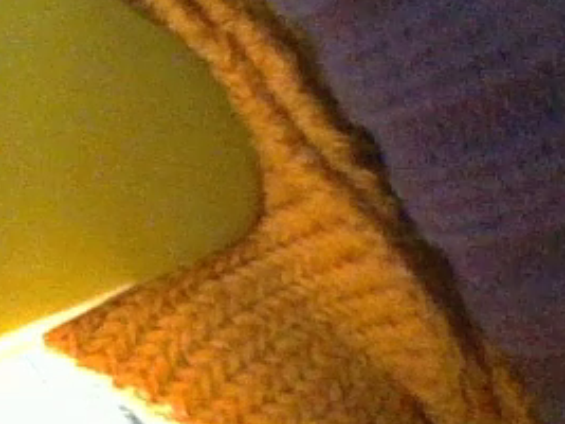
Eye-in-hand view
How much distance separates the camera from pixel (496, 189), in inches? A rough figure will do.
The camera is 3 in from pixel (496, 189).

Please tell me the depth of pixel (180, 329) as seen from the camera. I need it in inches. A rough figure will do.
Its depth is about 3 in.

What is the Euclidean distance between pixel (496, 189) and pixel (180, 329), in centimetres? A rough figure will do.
It comes to 3 cm.

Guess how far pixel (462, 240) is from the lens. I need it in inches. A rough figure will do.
It's roughly 3 in from the lens.

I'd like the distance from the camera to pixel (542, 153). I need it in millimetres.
Around 63 mm.

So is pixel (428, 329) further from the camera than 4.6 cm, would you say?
yes

